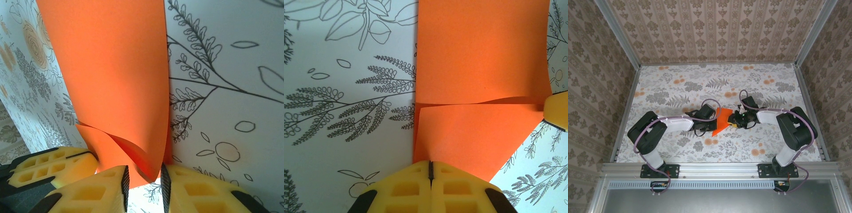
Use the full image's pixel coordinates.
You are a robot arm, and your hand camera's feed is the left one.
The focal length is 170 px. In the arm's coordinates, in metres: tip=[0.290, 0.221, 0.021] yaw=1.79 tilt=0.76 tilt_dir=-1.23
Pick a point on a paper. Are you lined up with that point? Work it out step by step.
Paper: pixel (115, 80)
Going straight down, the gripper lands at: (153, 164)
Offset right in the picture ≈ -0.027 m
Offset up in the picture ≈ 0.044 m
Picture right, in the arm's axes = (cos(yaw), sin(yaw)) = (cos(1.79), sin(1.79)) = (-0.217, 0.976)
Picture up, in the arm's axes = (-sin(yaw), cos(yaw)) = (-0.976, -0.217)
Move = offset right · picture right + offset up · picture up = -0.027 · (-0.217, 0.976) + 0.044 · (-0.976, -0.217) = (-0.037, -0.036) m
New position = tip + move = (0.290, 0.221) + (-0.037, -0.036) = (0.253, 0.185) m
Length of the move = √((-0.037)² + (-0.036)²) = 0.052 m
Lined up (within 0.02 m)? 0.052 ≥ 0.02, so no
